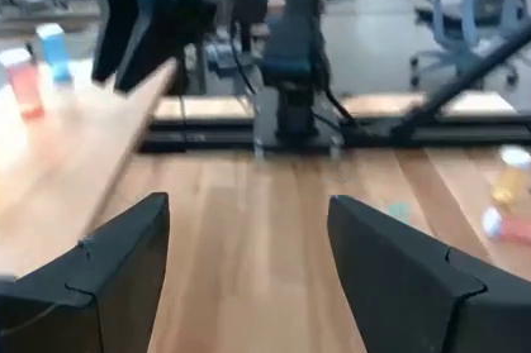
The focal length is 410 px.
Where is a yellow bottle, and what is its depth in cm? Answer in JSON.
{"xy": [516, 158], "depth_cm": 43.7}
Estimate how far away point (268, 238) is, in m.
0.441
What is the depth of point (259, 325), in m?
0.350
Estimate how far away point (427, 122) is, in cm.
59.3
